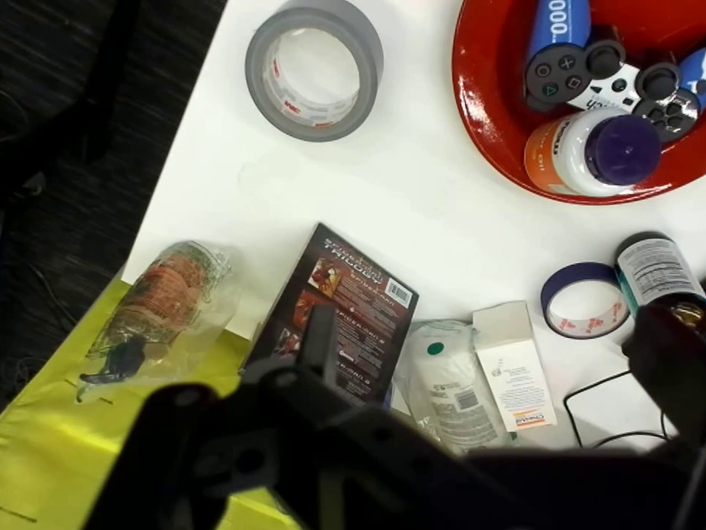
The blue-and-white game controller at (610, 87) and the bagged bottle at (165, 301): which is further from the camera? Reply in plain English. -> Of the blue-and-white game controller at (610, 87) and the bagged bottle at (165, 301), the camera is farther from the bagged bottle.
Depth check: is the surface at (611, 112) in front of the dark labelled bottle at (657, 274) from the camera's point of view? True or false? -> True
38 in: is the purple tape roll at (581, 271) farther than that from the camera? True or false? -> False
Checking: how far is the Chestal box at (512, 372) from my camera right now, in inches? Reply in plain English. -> The distance between the lens and the Chestal box at (512, 372) is 22 in.
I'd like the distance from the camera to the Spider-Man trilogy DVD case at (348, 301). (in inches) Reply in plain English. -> The distance between the lens and the Spider-Man trilogy DVD case at (348, 301) is 21 in.
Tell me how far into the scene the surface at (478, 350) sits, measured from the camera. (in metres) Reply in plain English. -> In this image, the depth of the surface at (478, 350) is roughly 0.55 m.
